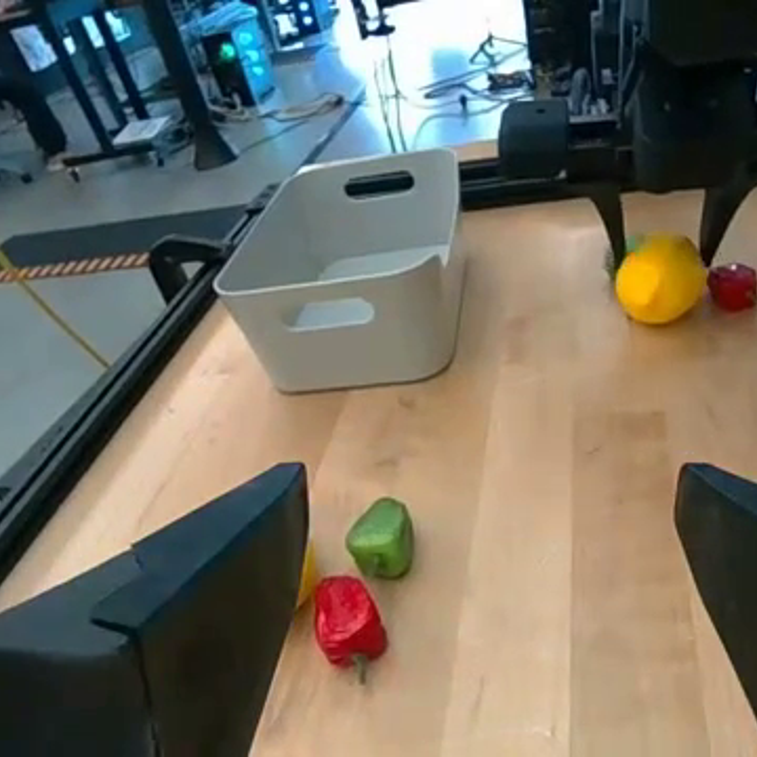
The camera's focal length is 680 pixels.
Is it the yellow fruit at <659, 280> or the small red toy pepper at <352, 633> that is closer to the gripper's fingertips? small red toy pepper
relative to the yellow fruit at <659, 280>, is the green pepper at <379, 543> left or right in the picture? left
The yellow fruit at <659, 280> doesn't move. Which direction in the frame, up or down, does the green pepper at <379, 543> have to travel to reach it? up
